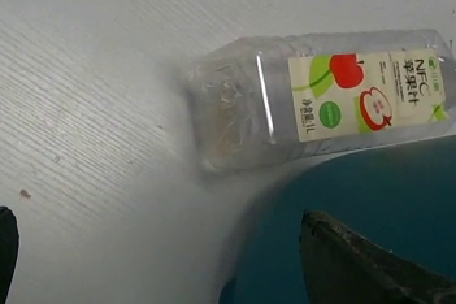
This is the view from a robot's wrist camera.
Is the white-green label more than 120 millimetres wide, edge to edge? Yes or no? no
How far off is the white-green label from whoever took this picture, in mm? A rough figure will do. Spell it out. three hundred seventeen millimetres
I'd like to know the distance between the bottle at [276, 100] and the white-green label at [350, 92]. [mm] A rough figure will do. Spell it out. fifty-three millimetres
